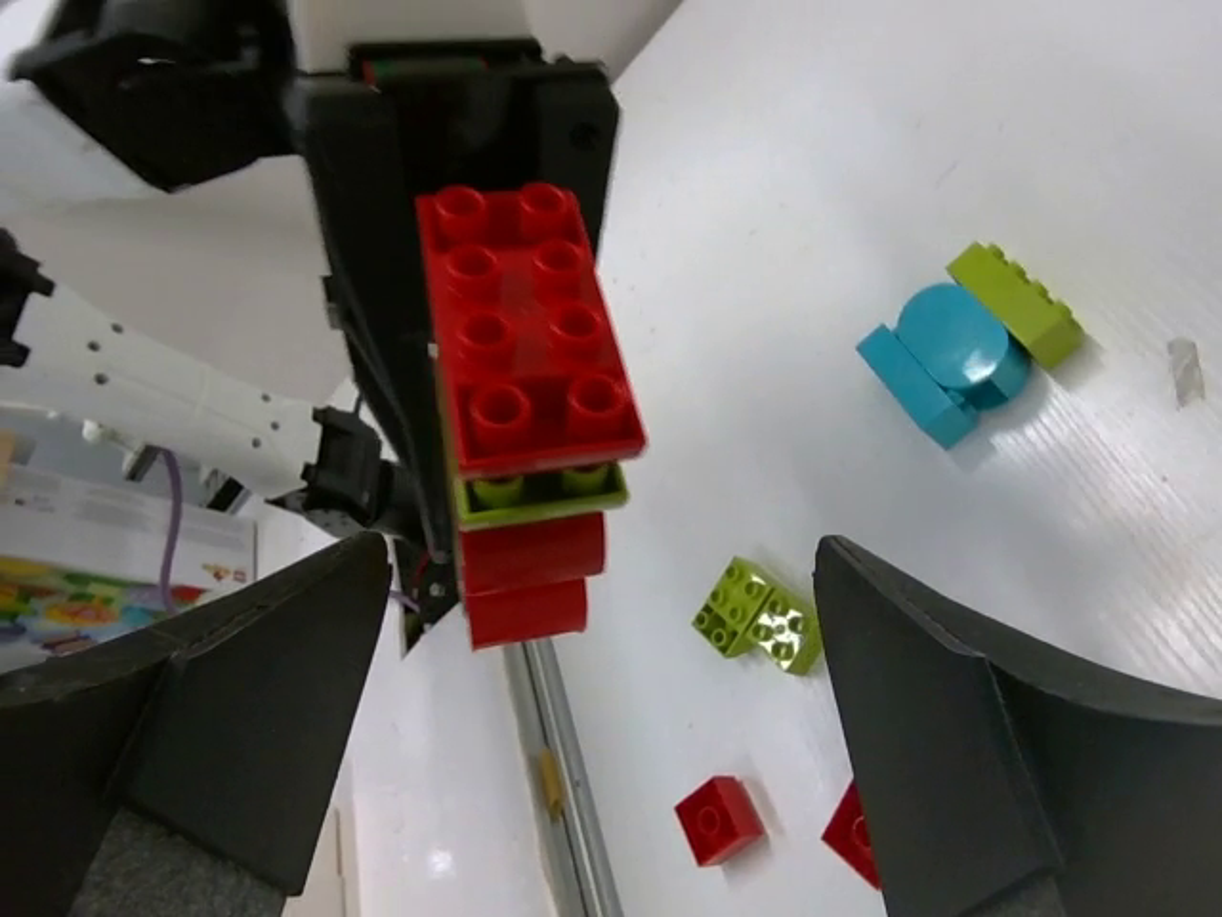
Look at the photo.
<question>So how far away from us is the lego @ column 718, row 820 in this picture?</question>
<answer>About 37.1 centimetres</answer>
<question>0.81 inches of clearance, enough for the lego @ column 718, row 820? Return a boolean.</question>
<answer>False</answer>
